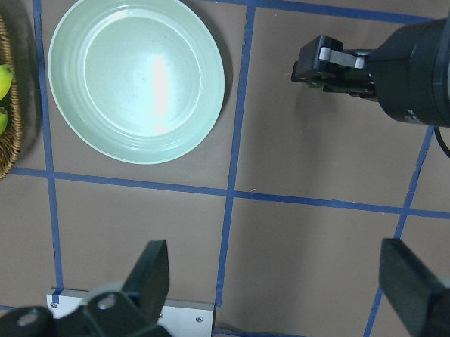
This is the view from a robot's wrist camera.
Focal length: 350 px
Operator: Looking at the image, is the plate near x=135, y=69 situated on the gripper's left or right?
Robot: I'm going with left.
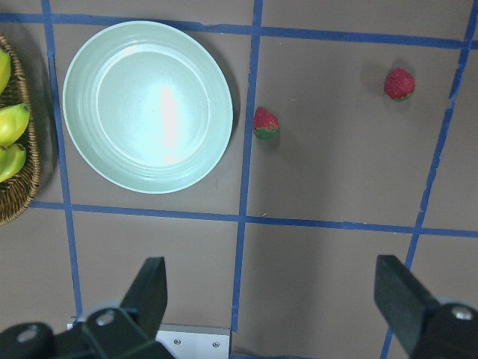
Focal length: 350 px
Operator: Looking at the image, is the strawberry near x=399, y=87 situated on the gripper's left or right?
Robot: I'm going with right.
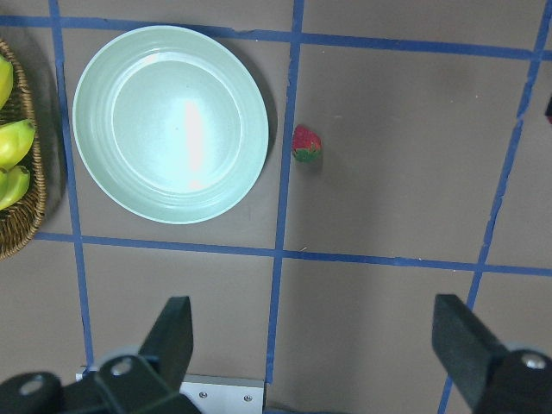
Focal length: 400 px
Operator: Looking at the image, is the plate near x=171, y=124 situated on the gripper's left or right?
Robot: I'm going with left.
